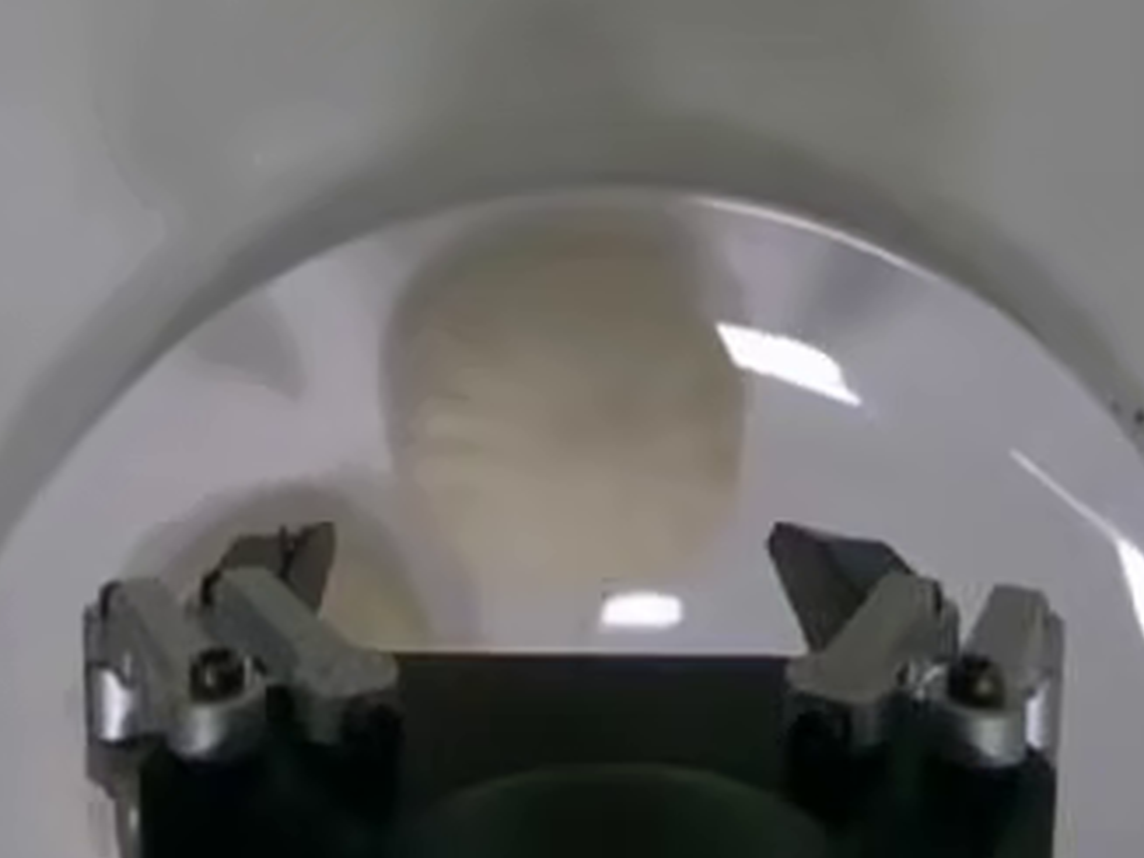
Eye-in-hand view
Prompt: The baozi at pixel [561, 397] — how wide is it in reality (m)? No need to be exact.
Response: 0.08 m.

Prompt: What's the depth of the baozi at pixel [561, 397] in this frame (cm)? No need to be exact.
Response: 27 cm.

